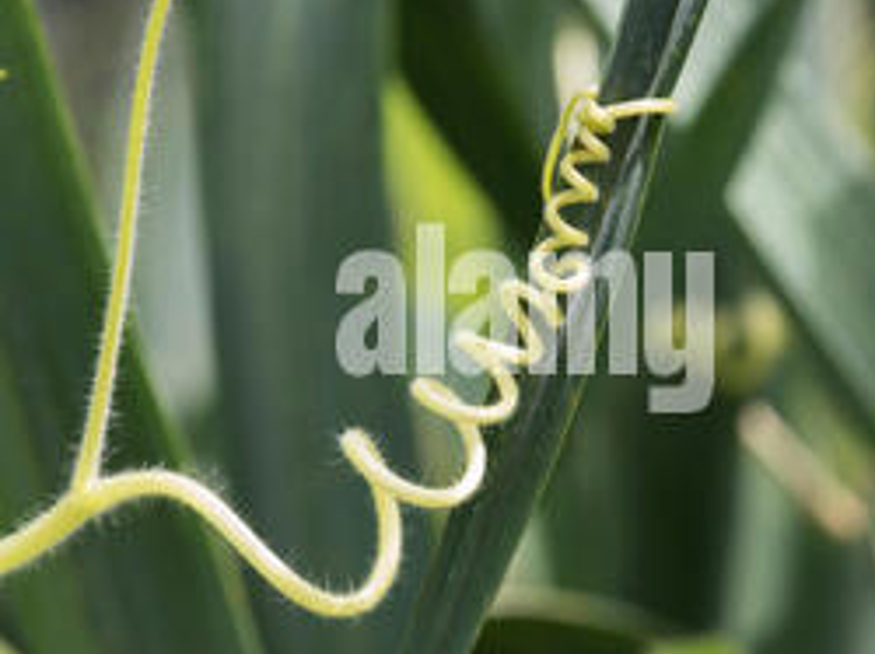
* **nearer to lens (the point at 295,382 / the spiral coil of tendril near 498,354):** the spiral coil of tendril near 498,354
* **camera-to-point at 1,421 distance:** 348 mm
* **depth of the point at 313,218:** 396 mm
